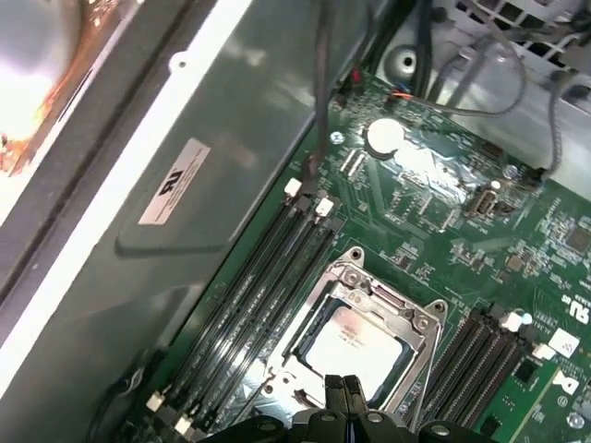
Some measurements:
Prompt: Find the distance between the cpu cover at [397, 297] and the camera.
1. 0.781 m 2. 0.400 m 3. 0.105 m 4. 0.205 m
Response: 4

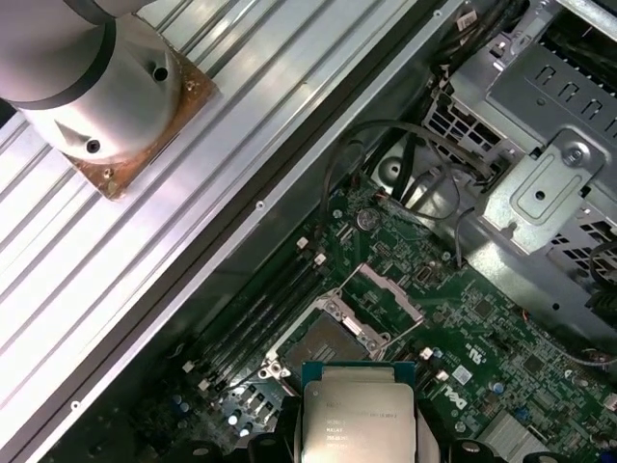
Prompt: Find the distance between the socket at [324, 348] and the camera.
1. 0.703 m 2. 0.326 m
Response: 2

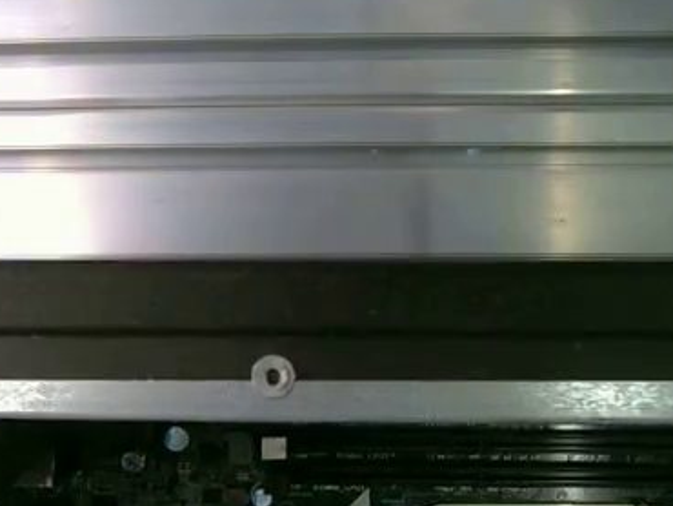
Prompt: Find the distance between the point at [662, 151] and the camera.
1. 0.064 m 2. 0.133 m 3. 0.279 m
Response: 3

